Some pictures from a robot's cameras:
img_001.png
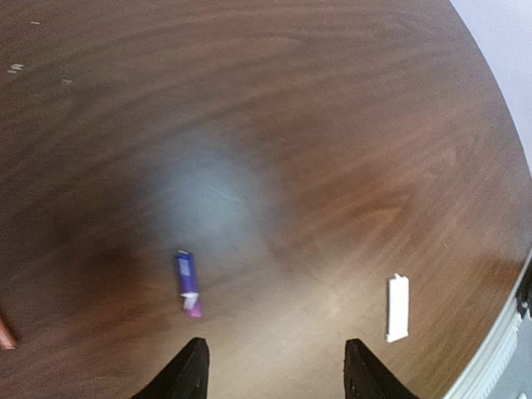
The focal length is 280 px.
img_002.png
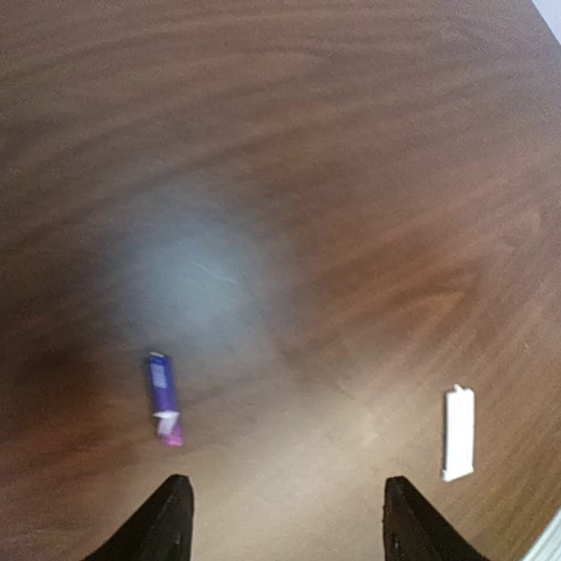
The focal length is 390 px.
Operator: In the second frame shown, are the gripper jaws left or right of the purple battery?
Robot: right
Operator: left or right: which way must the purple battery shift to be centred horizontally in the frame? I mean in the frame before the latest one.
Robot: right
